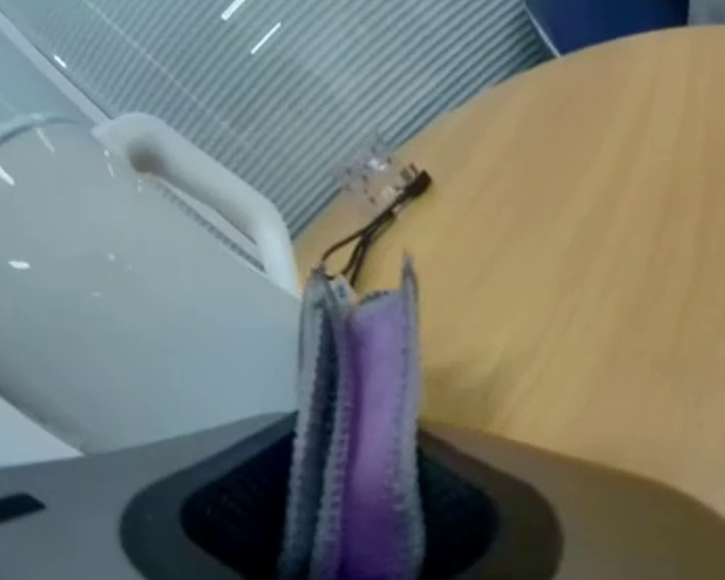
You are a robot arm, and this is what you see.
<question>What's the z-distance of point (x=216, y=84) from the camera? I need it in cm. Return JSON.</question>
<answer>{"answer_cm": 53.5}</answer>
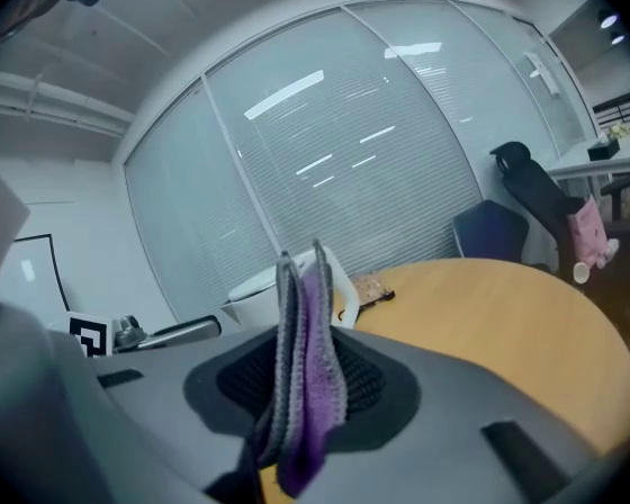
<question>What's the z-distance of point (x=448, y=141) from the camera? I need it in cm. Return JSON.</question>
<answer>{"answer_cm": 63.6}</answer>
